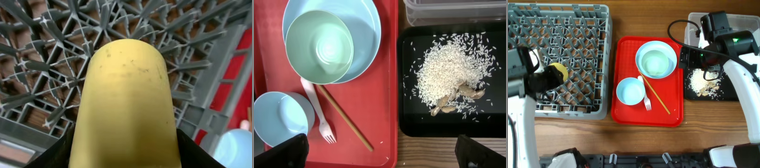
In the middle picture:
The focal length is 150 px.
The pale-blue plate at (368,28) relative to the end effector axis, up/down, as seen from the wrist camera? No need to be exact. Shift 2 inches up to line up.
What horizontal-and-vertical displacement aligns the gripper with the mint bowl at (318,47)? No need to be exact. It needs 5 inches to the left and 1 inch up.
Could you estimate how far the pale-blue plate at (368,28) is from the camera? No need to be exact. The depth is 11 inches.
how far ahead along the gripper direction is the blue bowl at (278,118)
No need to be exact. Looks like 8 inches.
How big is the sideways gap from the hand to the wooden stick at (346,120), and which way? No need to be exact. 3 inches to the left to line up with the wooden stick at (346,120).
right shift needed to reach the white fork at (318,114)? no
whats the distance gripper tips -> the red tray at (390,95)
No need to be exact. It's 8 inches.
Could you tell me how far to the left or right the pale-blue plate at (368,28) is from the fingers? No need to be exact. Roughly 1 inch to the left for the pale-blue plate at (368,28).
